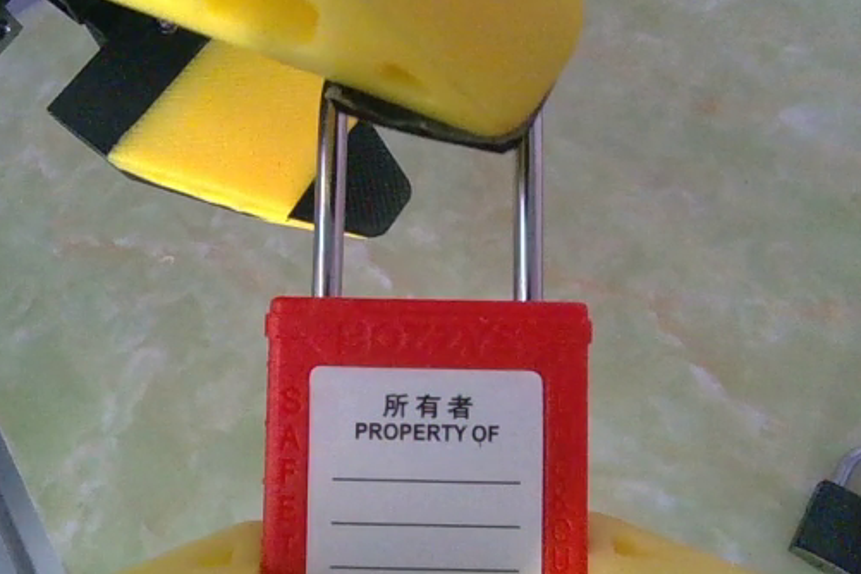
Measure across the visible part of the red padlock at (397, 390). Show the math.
Actual size ≈ 3.7 cm
Edges: (268, 387), (585, 395)
Apparent size = sqrt((585 - 268)^2 + (395 - 387)^2) = 317 px
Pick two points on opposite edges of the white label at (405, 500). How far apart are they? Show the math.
Actual size ≈ 2.7 cm
Edges: (307, 498), (541, 504)
Apparent size = sqrt((541 - 307)^2 + (504 - 498)^2) = 234 px
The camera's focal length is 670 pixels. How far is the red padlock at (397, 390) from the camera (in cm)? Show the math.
Distance from the camera = focal length * actual size / apparent size = 670 * 3.7 / 317 = 7.8 cm
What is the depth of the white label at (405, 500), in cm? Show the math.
Distance from the camera = focal length * actual size / apparent size = 670 * 2.7 / 234 = 7.7 cm
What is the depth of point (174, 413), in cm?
31.5
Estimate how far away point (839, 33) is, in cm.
34.8
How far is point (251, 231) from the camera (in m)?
0.36
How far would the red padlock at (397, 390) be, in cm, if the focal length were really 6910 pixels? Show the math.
Distance from the camera = focal length * actual size / apparent size = 6910 * 3.7 / 317 = 80.7 cm
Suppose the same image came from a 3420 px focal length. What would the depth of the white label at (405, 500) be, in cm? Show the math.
Distance from the camera = focal length * actual size / apparent size = 3420 * 2.7 / 234 = 39.5 cm
